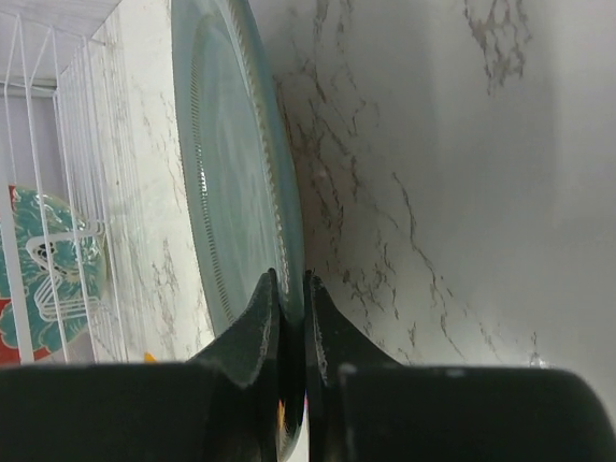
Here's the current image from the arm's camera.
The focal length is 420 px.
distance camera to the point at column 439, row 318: 15.4 centimetres
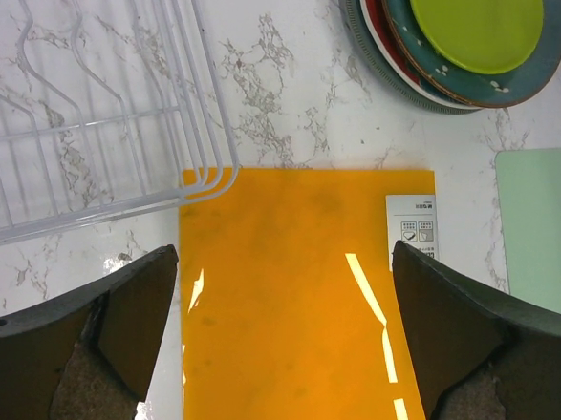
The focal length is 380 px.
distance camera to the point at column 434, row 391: 10.7 centimetres
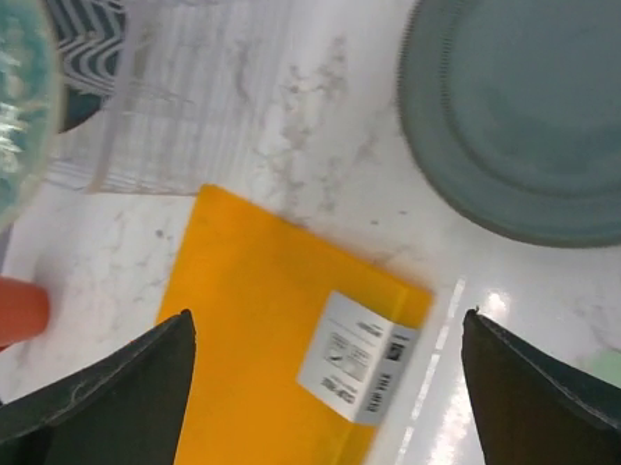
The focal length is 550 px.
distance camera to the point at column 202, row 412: 45.0 centimetres
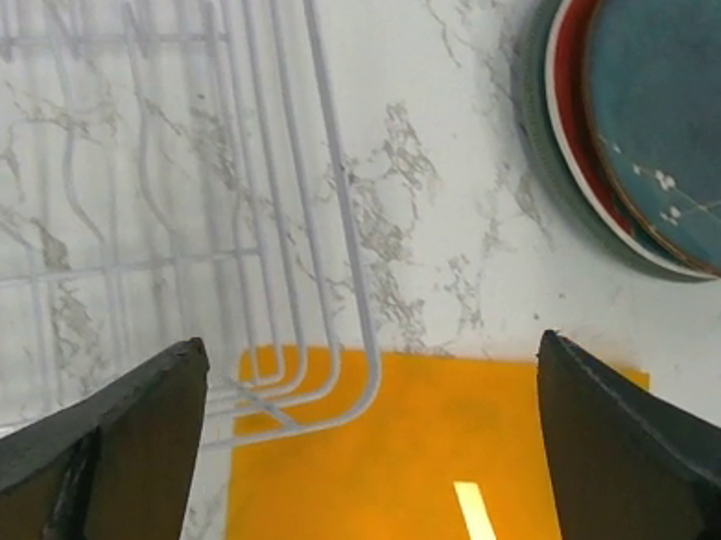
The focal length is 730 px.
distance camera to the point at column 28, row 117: 35.0 centimetres
